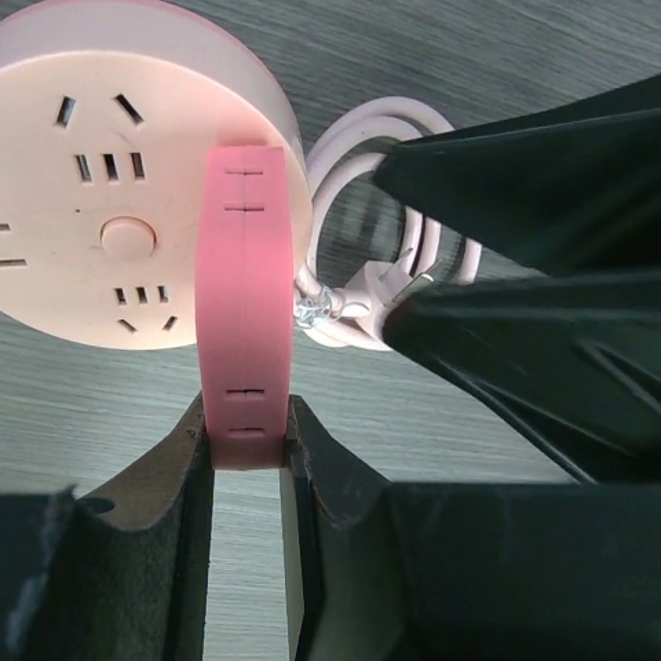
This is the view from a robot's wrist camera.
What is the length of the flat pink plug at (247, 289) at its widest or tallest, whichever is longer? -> 0.073 m.
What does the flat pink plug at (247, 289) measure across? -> 0.018 m.
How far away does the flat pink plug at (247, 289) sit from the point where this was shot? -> 0.099 m.
